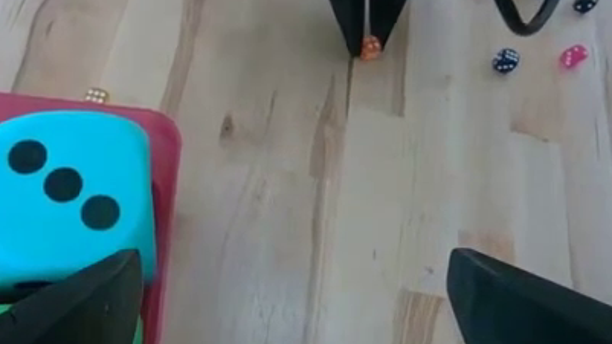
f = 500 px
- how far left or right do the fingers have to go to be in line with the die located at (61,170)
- Left by 3.9 inches
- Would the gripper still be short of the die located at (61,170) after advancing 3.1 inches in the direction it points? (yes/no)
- Yes
